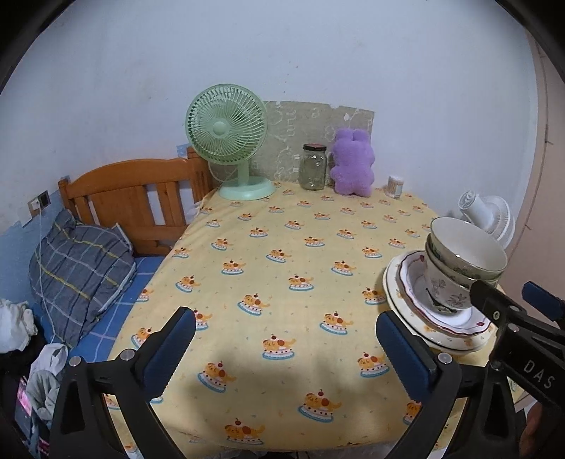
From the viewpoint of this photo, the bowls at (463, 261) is 169 mm away.
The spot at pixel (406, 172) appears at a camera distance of 695 mm.
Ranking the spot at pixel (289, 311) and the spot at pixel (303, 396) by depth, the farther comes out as the spot at pixel (289, 311).
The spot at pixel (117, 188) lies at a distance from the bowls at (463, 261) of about 1100 mm.
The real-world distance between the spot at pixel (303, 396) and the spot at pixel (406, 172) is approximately 802 mm.
